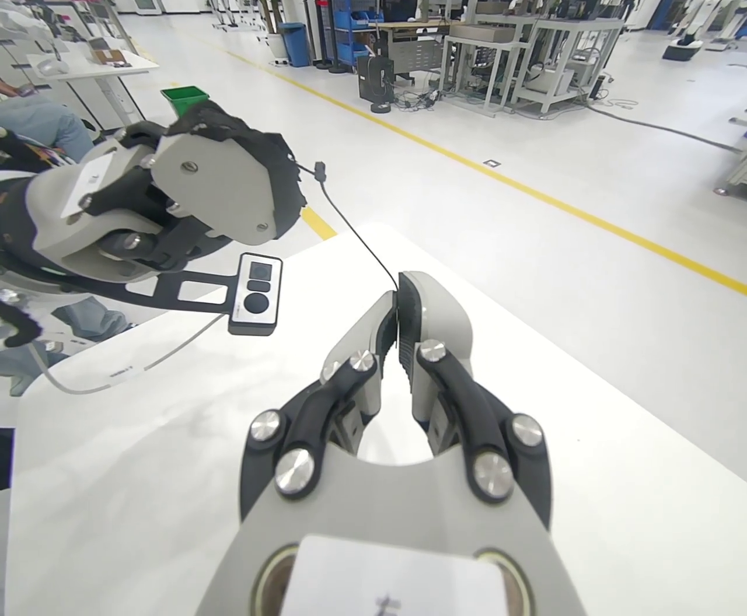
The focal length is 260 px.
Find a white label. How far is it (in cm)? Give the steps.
Position in the image: (338, 576)
Opposite edges: (291, 575), (501, 575)
Span in the image = 501 − 291 = 210 px
True span ≈ 3.4 cm
Depth = focal length × true span ÷ span in the image = 260 × 3.4 ÷ 210 = 4.2 cm
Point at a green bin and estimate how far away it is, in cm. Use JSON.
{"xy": [185, 97], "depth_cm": 196.7}
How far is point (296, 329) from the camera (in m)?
0.405
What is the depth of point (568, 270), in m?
1.467
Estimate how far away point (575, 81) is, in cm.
324.0
